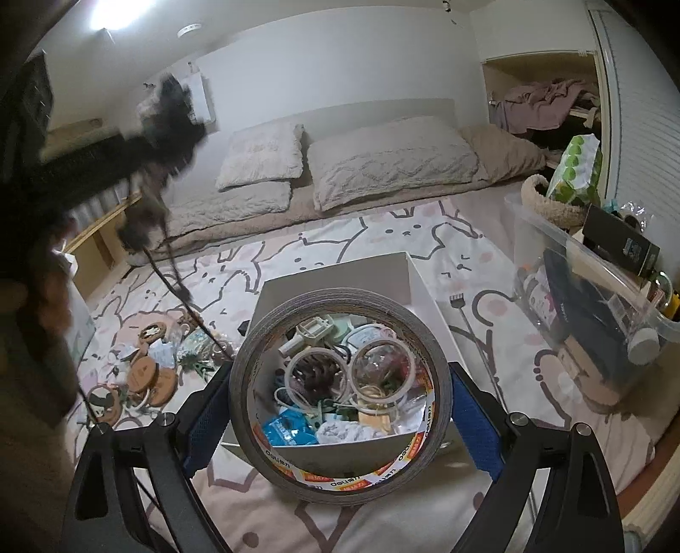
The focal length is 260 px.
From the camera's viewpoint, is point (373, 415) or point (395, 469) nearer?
point (395, 469)

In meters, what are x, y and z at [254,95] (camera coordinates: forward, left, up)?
(0.979, 0.438, 0.981)

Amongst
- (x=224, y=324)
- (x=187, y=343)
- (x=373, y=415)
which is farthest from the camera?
(x=224, y=324)

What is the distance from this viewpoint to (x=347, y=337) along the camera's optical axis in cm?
45.6

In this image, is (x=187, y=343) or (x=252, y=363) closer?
(x=252, y=363)

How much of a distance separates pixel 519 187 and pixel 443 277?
0.70 m

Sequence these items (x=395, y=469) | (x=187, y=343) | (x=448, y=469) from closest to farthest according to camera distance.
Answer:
(x=395, y=469), (x=448, y=469), (x=187, y=343)

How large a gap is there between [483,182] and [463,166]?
9.9 centimetres

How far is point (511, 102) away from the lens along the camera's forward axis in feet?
2.71

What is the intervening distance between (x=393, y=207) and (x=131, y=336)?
0.96 metres

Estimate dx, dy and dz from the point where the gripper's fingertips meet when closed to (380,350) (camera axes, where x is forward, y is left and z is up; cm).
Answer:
(21.2, -5.0, -4.2)

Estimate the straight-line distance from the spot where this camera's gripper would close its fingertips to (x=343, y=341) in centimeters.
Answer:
32.3

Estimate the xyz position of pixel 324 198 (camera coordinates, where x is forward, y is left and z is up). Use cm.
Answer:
(92.7, 6.8, 34.4)

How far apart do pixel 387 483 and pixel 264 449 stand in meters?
0.05

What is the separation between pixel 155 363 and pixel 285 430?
383 mm

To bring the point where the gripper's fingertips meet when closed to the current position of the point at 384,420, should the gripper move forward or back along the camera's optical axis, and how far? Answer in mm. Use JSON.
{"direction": "forward", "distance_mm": 171}

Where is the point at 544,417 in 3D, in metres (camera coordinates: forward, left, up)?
(0.244, -0.273, -0.171)

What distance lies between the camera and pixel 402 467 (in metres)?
0.09

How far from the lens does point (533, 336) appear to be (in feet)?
1.18

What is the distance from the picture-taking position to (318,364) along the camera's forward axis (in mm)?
359

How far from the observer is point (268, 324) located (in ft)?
0.32

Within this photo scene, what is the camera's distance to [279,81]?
37.39 inches

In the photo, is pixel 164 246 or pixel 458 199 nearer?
pixel 458 199

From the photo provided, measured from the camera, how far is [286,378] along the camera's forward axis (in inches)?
13.30

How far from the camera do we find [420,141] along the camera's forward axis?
3.004ft

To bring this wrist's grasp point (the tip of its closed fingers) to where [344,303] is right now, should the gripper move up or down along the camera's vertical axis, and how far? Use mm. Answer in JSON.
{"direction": "up", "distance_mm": 32}

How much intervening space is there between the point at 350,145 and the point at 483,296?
84.7 cm
